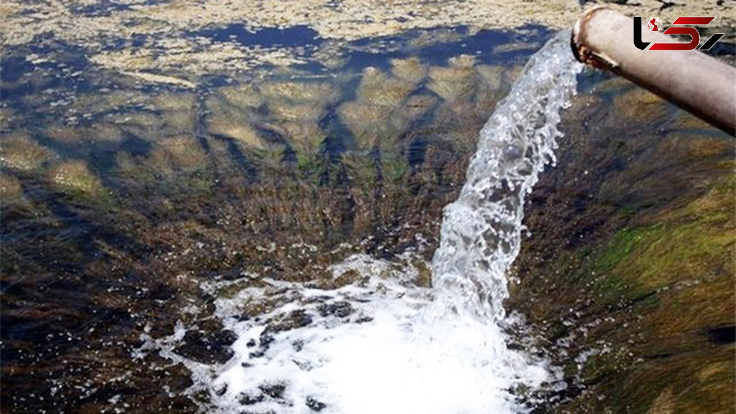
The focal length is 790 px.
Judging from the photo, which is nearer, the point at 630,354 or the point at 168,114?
the point at 630,354

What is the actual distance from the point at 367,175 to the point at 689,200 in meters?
1.59

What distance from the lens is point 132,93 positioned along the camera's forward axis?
505 cm

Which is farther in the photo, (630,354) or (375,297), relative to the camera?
(375,297)

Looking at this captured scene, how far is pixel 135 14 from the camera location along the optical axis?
6102 mm

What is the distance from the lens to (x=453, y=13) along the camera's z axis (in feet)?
20.0

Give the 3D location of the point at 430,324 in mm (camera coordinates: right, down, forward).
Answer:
(257, 479, 3227)

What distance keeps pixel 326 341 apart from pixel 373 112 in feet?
6.68

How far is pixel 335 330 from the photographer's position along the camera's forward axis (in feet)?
10.6

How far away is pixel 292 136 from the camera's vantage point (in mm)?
4609

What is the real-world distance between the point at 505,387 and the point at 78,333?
1.66 metres

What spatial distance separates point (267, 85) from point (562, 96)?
6.55ft

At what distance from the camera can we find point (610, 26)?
1.38 meters

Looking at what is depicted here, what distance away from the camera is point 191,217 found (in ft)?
12.7

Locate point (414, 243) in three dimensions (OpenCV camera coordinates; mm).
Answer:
(221, 173, 3709)

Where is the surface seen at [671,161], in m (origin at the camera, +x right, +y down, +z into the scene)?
(1.52, -0.23, 3.96)

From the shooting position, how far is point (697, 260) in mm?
3062

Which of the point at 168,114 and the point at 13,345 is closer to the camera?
the point at 13,345

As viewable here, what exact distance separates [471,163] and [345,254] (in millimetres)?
818

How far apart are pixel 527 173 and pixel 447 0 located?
9.23 feet

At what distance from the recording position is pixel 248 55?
5.51 meters

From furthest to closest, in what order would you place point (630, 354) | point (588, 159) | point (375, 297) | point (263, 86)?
point (263, 86) > point (588, 159) > point (375, 297) > point (630, 354)

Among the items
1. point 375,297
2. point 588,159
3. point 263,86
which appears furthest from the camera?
point 263,86
